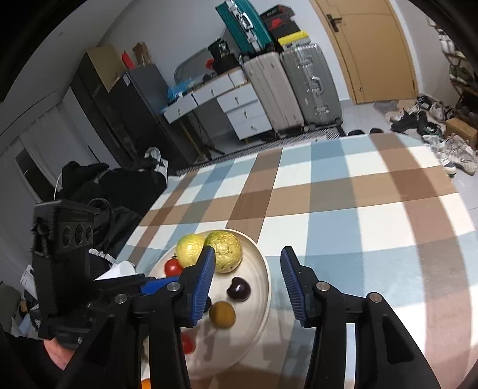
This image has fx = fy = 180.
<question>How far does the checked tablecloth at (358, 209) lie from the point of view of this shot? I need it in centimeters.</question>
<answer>Approximately 20.8cm.</answer>
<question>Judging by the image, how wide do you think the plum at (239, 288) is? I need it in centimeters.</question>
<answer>Approximately 2.5cm.</answer>
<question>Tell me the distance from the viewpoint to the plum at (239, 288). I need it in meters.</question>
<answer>Around 0.182m.</answer>
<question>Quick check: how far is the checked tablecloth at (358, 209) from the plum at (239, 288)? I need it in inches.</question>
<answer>Looks like 7.0in.</answer>
